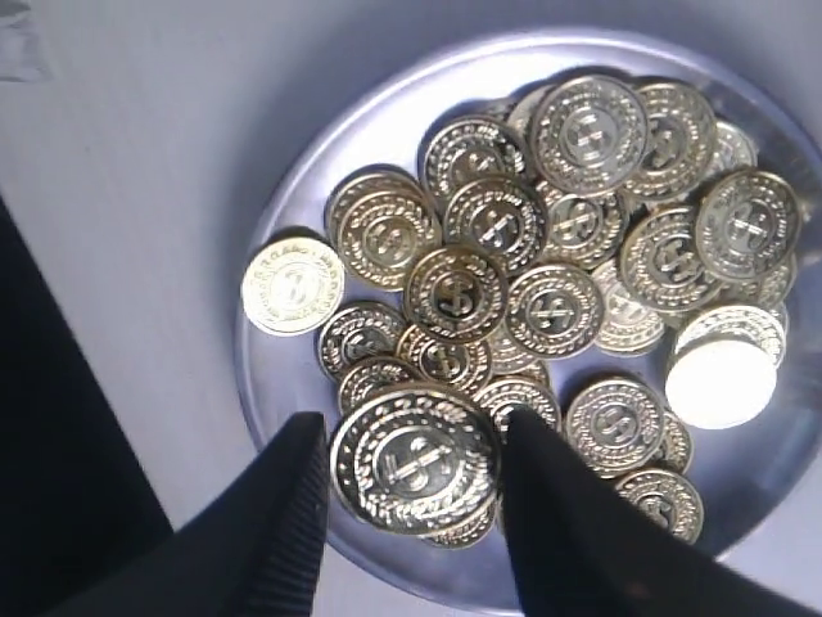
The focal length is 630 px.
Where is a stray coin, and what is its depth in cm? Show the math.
Location: (292, 282)
Opposite edges: (242, 286), (343, 286)
Size in the image = 343 - 242 = 101 px
Physical size: about 3.2 cm
Depth = focal length * physical size / size in the image = 630 * 3.2 / 101 = 20.0 cm
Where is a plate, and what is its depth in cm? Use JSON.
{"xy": [348, 127], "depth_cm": 18.6}
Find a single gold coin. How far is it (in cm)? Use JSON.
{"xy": [414, 468], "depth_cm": 11.5}
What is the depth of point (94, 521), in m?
0.244
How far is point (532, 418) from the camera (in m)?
0.113
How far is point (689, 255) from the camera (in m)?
0.201
